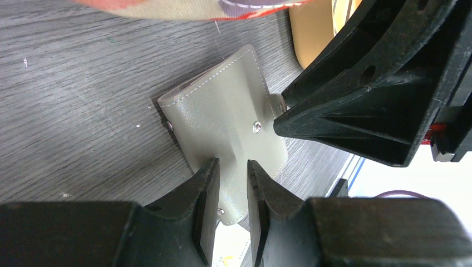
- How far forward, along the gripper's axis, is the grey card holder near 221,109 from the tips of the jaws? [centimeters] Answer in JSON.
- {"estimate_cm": 2.4}
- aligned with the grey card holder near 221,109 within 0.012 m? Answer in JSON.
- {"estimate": false}
